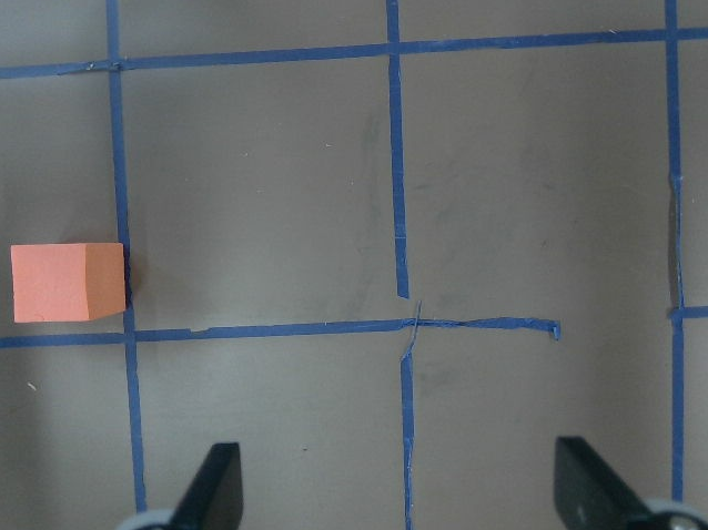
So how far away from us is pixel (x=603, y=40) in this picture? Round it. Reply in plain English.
Relative to the camera, pixel (x=603, y=40) sits at a depth of 0.43 meters.

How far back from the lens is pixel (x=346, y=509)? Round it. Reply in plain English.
From the lens, pixel (x=346, y=509) is about 0.46 meters away.

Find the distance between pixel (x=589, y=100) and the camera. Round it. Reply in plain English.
Judging by eye, pixel (x=589, y=100) is 0.44 meters from the camera.

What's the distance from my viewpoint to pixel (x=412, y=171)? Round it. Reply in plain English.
From where the picture was taken, pixel (x=412, y=171) is about 0.44 meters away.

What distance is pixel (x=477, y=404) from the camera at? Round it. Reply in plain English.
Pixel (x=477, y=404) sits 0.45 meters from the camera.

